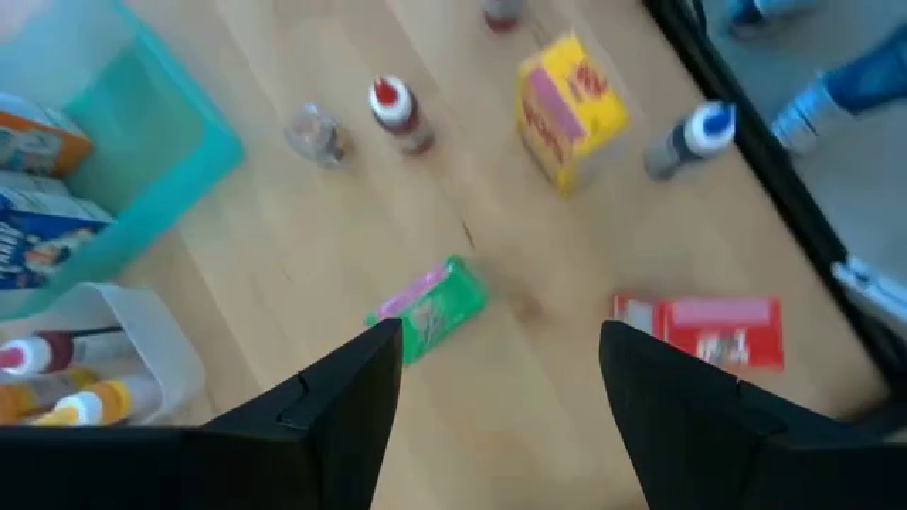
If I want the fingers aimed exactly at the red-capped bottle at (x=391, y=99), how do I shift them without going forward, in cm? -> 5.6 cm left, 5.1 cm up
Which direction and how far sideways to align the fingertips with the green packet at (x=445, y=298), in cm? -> 1.8 cm left
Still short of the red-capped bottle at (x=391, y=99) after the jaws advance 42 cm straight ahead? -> no
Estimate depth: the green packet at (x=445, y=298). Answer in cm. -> roughly 28.2 cm
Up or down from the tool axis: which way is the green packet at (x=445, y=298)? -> down
